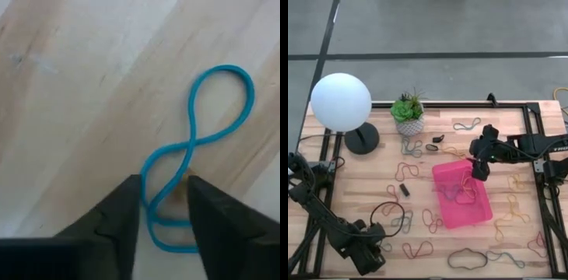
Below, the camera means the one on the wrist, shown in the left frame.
the spot at (119, 85) distance to camera = 0.077 m
the spot at (257, 194) depth from viewpoint = 0.090 m
camera range to the spot at (186, 263) = 0.094 m
point-to-point distance the spot at (186, 263)–the spot at (81, 114) = 0.067 m
